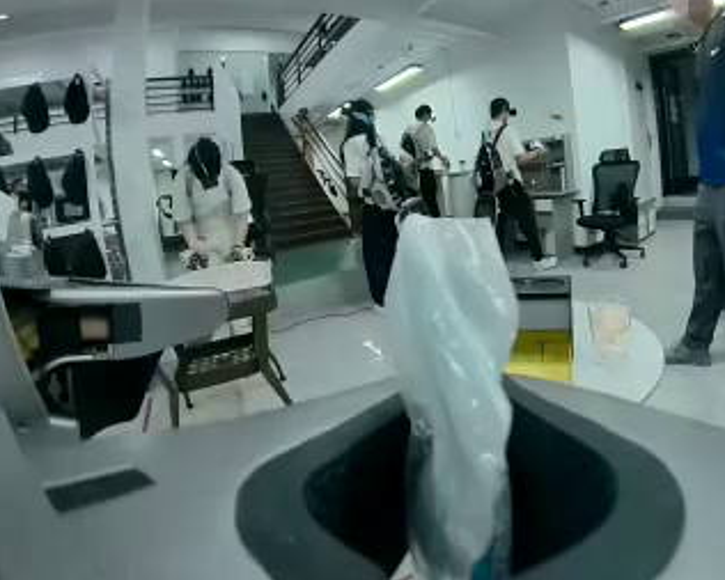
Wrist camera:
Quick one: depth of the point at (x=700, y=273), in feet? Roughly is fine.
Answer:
3 ft
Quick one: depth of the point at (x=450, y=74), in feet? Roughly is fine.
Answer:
13 ft
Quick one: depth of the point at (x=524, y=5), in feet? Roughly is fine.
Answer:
8 ft
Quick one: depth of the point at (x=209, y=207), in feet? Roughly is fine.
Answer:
7 ft
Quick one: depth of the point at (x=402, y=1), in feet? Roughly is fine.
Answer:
8 ft
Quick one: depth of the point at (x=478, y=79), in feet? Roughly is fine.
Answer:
11 ft
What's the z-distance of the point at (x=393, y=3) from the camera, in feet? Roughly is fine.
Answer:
8 ft
